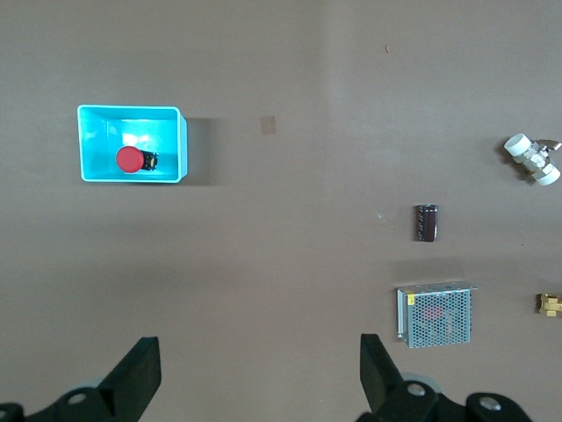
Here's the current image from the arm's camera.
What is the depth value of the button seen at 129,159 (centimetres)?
About 48.7 cm.
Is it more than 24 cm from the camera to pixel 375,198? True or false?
True.
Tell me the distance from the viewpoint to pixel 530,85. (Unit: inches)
About 22.5 in.
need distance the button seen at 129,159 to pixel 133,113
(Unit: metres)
About 0.083 m.
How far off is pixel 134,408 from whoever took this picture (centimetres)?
About 12.5 cm.
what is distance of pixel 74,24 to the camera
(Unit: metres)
About 0.531 m.
